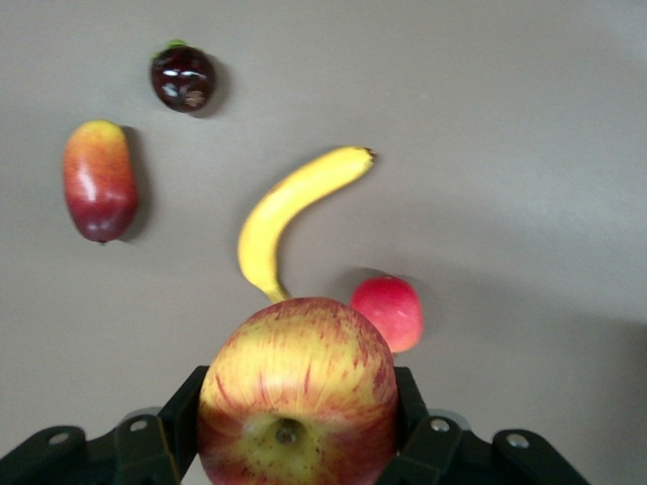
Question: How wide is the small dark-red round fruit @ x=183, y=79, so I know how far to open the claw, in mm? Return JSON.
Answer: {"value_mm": 58}

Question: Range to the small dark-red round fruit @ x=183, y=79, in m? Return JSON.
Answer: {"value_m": 0.358}

